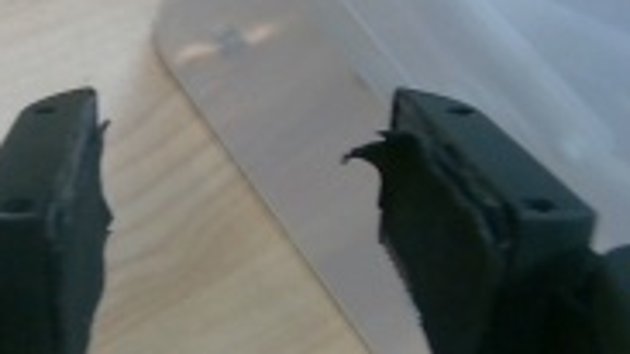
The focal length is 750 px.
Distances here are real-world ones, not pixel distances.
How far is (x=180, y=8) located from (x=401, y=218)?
0.162 m

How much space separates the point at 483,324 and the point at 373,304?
169 mm

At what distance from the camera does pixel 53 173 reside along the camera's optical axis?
0.083 meters

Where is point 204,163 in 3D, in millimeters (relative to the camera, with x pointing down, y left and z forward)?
(-5, 39, 260)

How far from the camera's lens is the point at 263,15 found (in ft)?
0.714

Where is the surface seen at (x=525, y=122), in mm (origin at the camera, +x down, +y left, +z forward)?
(-12, -43, 167)

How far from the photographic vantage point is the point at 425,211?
99 mm

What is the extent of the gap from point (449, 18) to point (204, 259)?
118mm

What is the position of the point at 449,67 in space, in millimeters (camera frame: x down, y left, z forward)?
(-25, -29, 172)

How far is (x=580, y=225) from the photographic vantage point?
3.22 inches

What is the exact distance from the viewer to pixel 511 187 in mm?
86

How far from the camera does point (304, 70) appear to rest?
22.0 centimetres

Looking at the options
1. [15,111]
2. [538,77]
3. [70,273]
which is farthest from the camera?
[15,111]

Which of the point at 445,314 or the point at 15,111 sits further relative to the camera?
the point at 15,111

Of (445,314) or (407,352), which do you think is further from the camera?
(407,352)

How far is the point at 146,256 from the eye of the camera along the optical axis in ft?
0.783

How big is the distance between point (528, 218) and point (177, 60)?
19.9 centimetres

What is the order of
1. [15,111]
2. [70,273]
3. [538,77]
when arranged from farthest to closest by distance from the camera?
[15,111] → [538,77] → [70,273]

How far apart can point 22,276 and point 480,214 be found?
0.050 metres

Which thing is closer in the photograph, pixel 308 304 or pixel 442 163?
pixel 442 163

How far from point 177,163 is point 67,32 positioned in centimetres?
6.4

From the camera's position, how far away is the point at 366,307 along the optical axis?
252 mm

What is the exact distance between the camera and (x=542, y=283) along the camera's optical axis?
8.3cm
